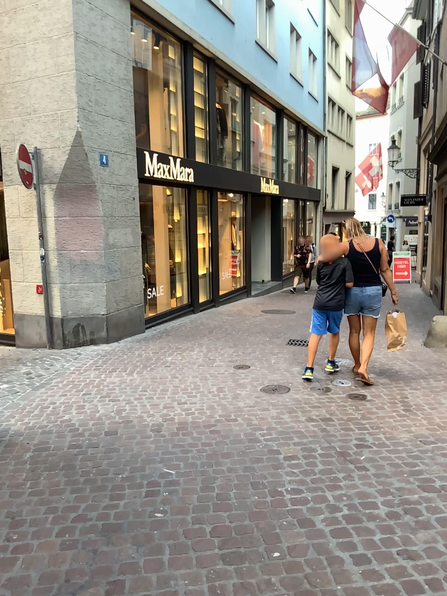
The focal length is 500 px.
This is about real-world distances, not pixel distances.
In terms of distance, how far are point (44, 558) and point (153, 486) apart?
2.42 feet

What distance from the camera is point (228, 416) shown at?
3947 millimetres

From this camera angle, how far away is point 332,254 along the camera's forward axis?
4848mm

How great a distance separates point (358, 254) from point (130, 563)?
3.54 metres

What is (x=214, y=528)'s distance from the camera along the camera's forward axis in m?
2.36

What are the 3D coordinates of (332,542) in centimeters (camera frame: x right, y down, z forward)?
(50, 113, 224)

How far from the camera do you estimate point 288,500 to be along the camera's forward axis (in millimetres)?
2611

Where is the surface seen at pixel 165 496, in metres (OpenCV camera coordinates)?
(-0.31, 1.10, 2.67)

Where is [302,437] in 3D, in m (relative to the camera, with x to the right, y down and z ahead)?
(0.56, 1.03, 3.49)

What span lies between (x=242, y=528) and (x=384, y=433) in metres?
1.60

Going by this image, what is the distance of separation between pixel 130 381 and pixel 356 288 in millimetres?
2417

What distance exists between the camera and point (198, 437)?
11.5 ft

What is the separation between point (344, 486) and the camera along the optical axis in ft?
9.04

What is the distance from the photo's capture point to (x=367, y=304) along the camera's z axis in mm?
4855

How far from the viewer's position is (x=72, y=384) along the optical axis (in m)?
4.89

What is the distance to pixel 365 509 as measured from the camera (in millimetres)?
2508

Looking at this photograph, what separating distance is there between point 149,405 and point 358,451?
182cm

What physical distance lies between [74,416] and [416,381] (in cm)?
318
